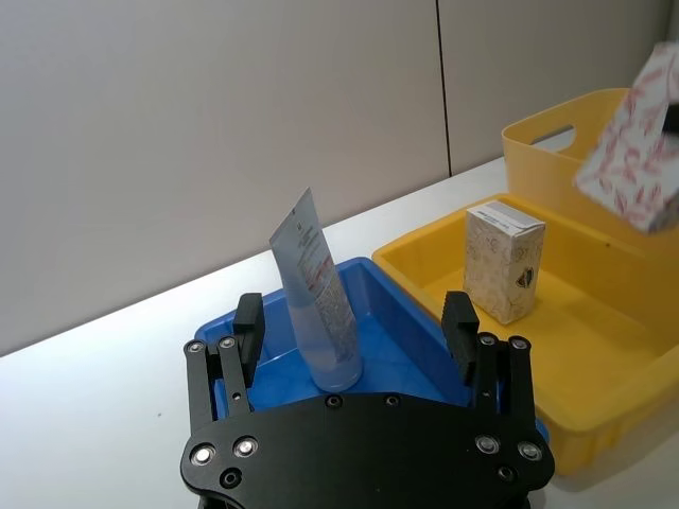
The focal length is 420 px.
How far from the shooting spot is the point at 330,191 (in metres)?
0.562

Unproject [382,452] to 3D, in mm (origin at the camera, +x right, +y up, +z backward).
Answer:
(11, -51, -107)

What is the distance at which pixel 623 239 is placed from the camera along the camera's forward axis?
34.6cm

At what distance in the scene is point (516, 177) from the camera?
17.62 inches

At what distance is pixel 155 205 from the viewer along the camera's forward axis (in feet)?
1.528

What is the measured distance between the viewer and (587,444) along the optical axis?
0.244 metres

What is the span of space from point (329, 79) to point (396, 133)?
0.410 ft

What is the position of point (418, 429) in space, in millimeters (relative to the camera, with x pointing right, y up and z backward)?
(22, -47, -113)

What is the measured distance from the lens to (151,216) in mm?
470

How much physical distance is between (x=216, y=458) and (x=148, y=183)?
408mm

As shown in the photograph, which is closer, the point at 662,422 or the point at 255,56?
the point at 662,422

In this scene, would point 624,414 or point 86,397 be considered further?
point 86,397

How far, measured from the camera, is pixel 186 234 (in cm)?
49.9

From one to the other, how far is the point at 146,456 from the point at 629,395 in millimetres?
351

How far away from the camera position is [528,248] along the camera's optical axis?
33.8 centimetres

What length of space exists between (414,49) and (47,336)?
1.833 feet

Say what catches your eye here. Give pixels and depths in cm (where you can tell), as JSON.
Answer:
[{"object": "pale-blue tube", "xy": [316, 293], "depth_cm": 26.7}, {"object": "orange-patterned box", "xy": [638, 147]}, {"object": "emblem box", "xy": [504, 261], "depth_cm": 34.4}]

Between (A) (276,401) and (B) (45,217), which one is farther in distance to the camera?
(B) (45,217)
